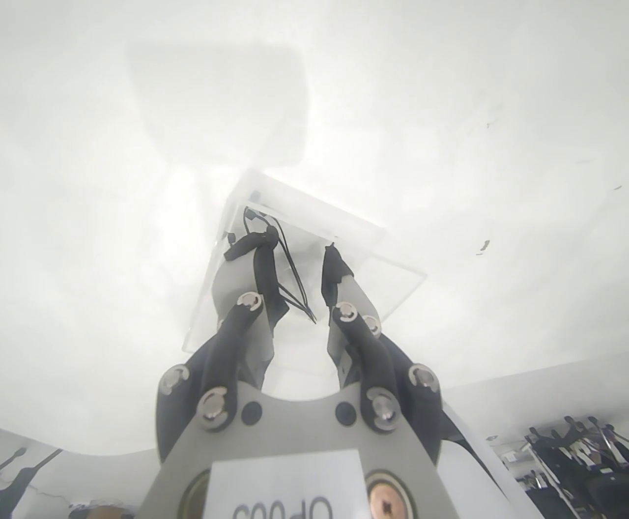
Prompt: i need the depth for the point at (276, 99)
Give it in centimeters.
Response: The distance from the camera to the point at (276, 99) is 9.6 centimetres.

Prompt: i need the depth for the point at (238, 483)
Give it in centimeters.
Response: The distance from the camera to the point at (238, 483) is 4.8 centimetres.

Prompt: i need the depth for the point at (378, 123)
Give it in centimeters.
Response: The distance from the camera to the point at (378, 123) is 10.4 centimetres.

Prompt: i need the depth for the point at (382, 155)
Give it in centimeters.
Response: The distance from the camera to the point at (382, 155) is 11.2 centimetres.

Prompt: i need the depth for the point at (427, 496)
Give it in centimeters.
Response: The distance from the camera to the point at (427, 496) is 4.7 centimetres.

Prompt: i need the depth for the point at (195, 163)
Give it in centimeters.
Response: The distance from the camera to the point at (195, 163) is 10.7 centimetres.

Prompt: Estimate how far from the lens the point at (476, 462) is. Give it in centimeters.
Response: The depth at the point at (476, 462) is 28.1 centimetres.

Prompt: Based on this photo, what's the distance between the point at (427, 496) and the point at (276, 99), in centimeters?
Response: The distance of the point at (427, 496) from the point at (276, 99) is about 13.5 centimetres.

